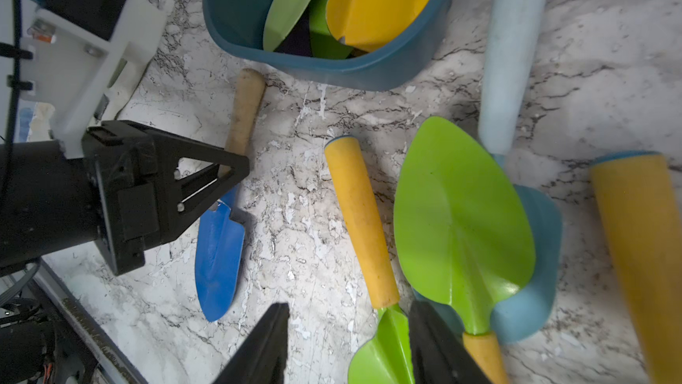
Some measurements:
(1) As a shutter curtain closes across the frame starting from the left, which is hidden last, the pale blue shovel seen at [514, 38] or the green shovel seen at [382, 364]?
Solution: the pale blue shovel
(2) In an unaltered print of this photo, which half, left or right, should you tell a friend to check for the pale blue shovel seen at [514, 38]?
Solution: right
